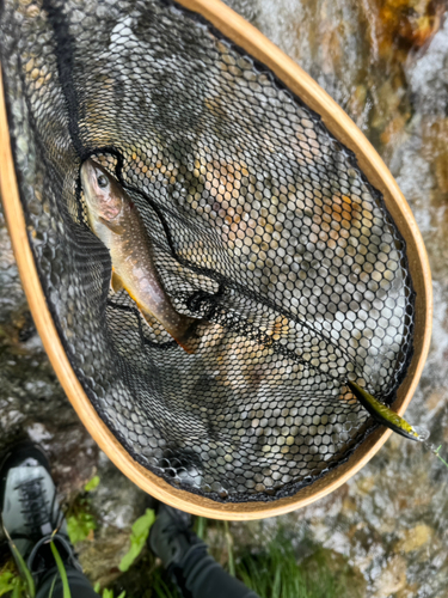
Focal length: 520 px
[INFO] front-most of the spot at (386, 508), the fish located at (130, 254): the fish located at (130, 254)
[INFO] the spot at (34, 12) vs the spot at (13, 359) farther: the spot at (13, 359)
[INFO] the spot at (24, 401) range from camera: 0.498 metres
[INFO] true distance the spot at (386, 508) to the fish located at (130, 254): 0.398 metres
